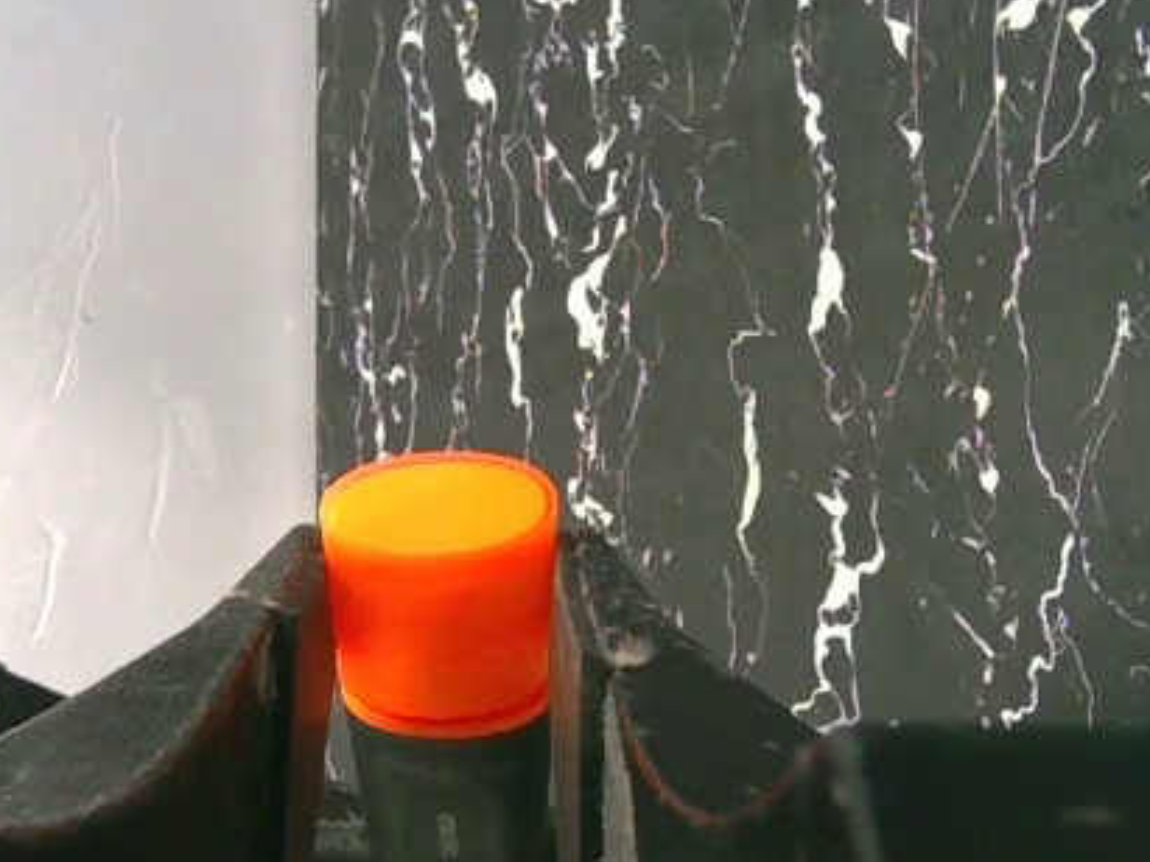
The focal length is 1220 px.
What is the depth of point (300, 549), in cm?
13.8
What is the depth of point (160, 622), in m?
0.679
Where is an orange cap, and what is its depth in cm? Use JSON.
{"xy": [440, 521], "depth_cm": 14.4}
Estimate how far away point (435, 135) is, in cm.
60.1
